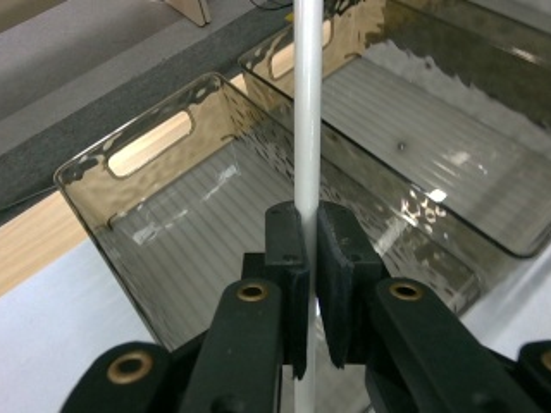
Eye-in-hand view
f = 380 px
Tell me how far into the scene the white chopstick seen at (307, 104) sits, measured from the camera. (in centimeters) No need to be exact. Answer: 9 centimetres, roughly.
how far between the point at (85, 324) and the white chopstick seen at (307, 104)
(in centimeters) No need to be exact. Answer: Approximately 28 centimetres.
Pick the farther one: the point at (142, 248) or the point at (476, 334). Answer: the point at (142, 248)
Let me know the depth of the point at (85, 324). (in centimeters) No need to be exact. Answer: About 29 centimetres from the camera.
